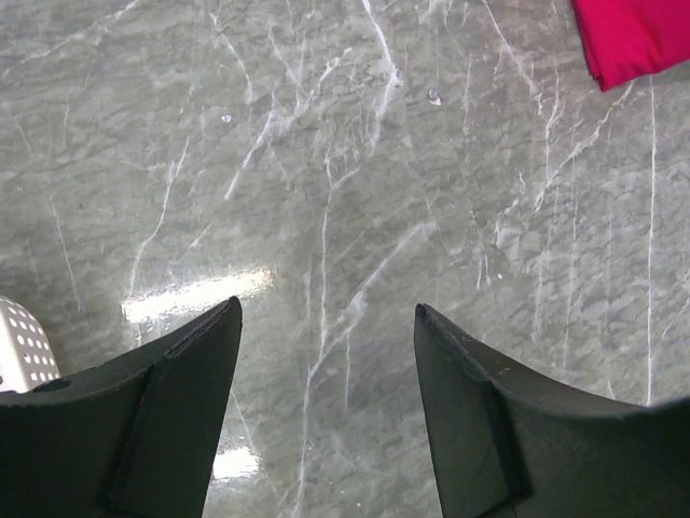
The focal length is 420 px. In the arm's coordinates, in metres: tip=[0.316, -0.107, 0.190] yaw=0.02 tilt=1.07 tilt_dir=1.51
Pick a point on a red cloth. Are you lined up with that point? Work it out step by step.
Red cloth: at (633, 38)
Where the gripper would land if it went straight down: (303, 326)
Gap right in the picture ≈ 0.295 m
Gap up in the picture ≈ 0.266 m
Picture right, in the arm's axes = (cos(yaw), sin(yaw)) = (cos(0.02), sin(0.02)) = (1.000, 0.020)
Picture up, in the arm's axes = (-sin(yaw), cos(yaw)) = (-0.020, 1.000)
Move = gap right · picture right + gap up · picture up = 0.295 · (1.000, 0.020) + 0.266 · (-0.020, 1.000) = (0.290, 0.272) m
New position = tip + move = (0.316, -0.107) + (0.290, 0.272) = (0.606, 0.165) m
Length of the move = √(0.290² + 0.272²) = 0.398 m
Lined up (within 0.02 m)? 0.398 ≥ 0.02, so no
